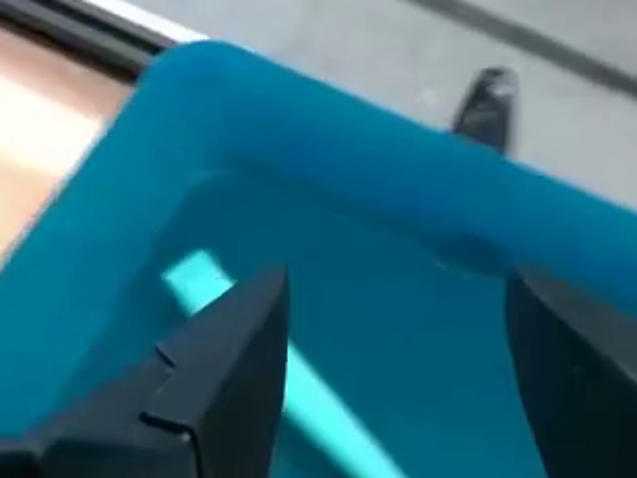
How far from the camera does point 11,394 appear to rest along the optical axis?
0.685ft

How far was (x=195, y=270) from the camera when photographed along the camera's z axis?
24.6 cm

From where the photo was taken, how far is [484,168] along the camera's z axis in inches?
8.87

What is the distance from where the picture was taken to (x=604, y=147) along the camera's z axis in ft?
4.575

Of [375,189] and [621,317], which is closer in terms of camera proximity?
[621,317]

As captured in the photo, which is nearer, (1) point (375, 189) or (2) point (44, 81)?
(1) point (375, 189)

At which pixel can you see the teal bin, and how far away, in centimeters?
(520, 232), 24.4 centimeters

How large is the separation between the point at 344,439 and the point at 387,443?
0.063 ft

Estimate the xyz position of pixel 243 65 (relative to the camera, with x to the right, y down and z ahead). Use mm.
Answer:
(-26, -60, 230)

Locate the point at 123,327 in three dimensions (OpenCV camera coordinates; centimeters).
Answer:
(-6.9, 3.1, 24.6)

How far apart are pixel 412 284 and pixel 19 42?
0.666ft

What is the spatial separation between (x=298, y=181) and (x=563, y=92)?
134.1 cm

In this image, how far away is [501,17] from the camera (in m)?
1.544

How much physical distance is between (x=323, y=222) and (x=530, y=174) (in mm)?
89

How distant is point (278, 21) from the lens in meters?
1.444

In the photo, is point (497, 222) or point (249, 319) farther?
point (497, 222)

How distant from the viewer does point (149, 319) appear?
0.816ft

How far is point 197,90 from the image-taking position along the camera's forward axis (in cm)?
23.9
